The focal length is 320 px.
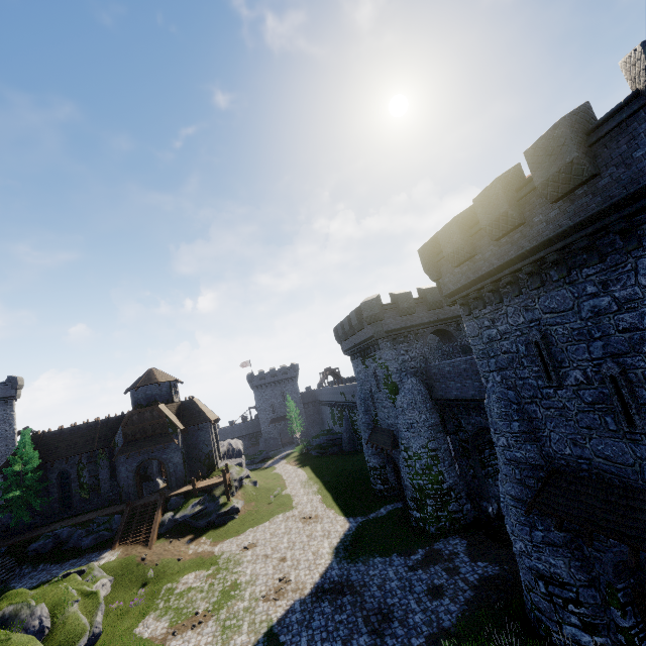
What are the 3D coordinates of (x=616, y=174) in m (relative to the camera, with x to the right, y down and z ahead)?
(7.47, -3.79, 8.23)

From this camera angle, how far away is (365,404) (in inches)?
1280

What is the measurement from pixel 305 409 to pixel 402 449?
5340cm

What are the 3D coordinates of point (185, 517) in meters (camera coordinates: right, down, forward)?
(-12.55, 17.70, 29.42)

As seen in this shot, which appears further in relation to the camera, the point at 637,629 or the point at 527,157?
the point at 637,629

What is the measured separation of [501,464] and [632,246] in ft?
32.9

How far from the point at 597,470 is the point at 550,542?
390 centimetres

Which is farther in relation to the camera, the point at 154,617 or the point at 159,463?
the point at 159,463

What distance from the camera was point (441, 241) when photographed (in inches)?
576

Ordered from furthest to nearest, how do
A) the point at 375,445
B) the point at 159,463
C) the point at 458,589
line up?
1. the point at 159,463
2. the point at 375,445
3. the point at 458,589

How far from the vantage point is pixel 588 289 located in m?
9.87

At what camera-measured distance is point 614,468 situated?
10.2 meters

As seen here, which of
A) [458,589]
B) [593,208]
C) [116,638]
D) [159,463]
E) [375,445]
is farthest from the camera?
[159,463]

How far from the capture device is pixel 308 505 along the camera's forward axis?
31719 mm

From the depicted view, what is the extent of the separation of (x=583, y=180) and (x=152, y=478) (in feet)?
162

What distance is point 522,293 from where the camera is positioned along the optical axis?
1219 centimetres

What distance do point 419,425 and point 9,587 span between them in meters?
32.8

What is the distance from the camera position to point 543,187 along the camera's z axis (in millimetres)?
9648

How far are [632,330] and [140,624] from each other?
1112 inches

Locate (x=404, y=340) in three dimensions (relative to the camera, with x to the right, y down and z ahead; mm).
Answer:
(6533, 1420, 25969)

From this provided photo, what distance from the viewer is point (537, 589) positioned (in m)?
12.8

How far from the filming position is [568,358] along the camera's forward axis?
10.9 meters
